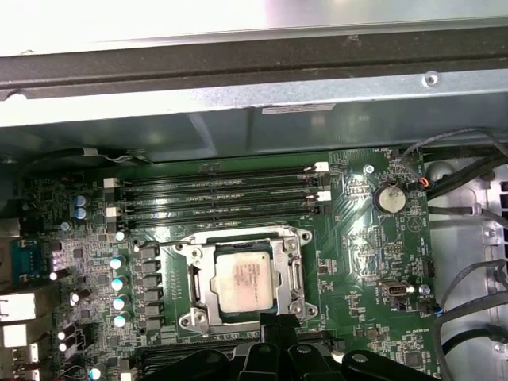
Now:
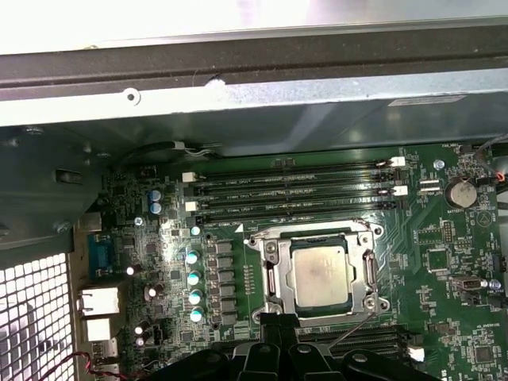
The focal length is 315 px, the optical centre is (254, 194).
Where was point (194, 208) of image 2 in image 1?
[115, 213]
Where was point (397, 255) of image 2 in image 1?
[325, 261]
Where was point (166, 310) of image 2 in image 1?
[93, 315]
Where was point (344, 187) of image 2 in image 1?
[272, 192]
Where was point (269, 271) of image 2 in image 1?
[194, 276]
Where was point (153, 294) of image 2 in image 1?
[76, 299]
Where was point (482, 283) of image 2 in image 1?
[409, 289]
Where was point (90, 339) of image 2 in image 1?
[6, 345]
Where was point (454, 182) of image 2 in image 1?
[383, 187]
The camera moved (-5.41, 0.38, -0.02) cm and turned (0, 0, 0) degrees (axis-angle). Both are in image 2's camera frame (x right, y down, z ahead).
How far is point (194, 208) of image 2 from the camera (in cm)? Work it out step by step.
Same point in image 1: (115, 213)
Lens distortion: small
Without the rotation = (115, 213) rotated by (0, 0, 0) degrees = (115, 213)
Disparity in x = 115 - 194 = -79 px
Pixels from centre = 115 - 254 = -139 px
Depth = (focal length · move right - pixels from centre · move ahead) / disparity = (315 · (-5.41) - (-139) · (-0.02)) / (-79) = (-1704.15 - 2.78) / (-79) = -1706.93 / (-79) = 21.6 cm
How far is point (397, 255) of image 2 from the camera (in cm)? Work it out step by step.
Same point in image 1: (325, 261)
Lens distortion: small
Without the rotation = (325, 261) rotated by (0, 0, 0) degrees = (325, 261)
Disparity in x = 325 - 397 = -72 px
Pixels from centre = 325 - 254 = 71 px
Depth = (focal length · move right - pixels from centre · move ahead) / disparity = (315 · (-5.41) - 71 · (-0.02)) / (-72) = (-1704.15 - (-1.42)) / (-72) = -1702.73 / (-72) = 23.6 cm
